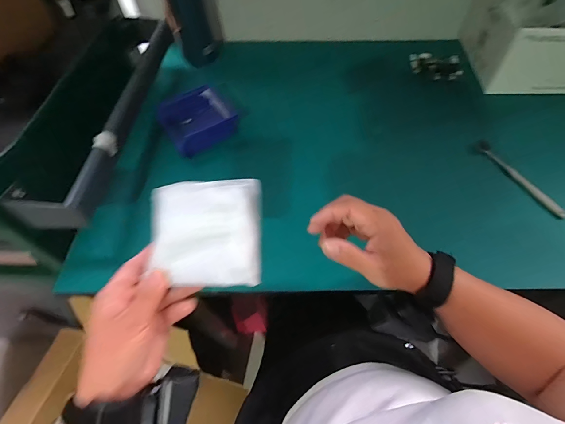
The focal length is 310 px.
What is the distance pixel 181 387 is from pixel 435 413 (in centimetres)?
21.5

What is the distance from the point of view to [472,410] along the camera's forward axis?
0.719ft

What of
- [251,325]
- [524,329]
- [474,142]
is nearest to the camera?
[524,329]

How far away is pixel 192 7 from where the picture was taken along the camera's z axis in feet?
2.01

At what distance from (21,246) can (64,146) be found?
150mm

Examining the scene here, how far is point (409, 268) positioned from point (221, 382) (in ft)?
1.65

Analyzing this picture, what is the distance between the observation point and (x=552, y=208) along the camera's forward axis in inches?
17.04

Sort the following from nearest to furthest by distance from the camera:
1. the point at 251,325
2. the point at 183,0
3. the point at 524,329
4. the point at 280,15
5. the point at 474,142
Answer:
the point at 524,329 → the point at 474,142 → the point at 183,0 → the point at 280,15 → the point at 251,325

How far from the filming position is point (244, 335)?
40.85 inches

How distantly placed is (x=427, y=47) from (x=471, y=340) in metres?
0.59

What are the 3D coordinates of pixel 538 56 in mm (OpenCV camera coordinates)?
(468, -283, 547)

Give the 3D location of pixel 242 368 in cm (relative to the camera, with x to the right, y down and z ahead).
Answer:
(-12.3, 49.5, 98.3)

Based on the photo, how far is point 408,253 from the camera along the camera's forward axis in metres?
0.28

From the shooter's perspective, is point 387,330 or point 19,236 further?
point 19,236

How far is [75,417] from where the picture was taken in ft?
0.81

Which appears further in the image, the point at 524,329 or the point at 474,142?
the point at 474,142

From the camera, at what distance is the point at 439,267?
0.29 m

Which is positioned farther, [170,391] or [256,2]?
[256,2]

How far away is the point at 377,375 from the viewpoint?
1.073ft

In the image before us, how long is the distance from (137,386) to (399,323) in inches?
9.58

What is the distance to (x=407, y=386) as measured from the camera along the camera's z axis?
0.30m

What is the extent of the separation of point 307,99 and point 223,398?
655mm

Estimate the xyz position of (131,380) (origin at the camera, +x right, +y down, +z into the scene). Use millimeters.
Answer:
(-125, 141, 265)
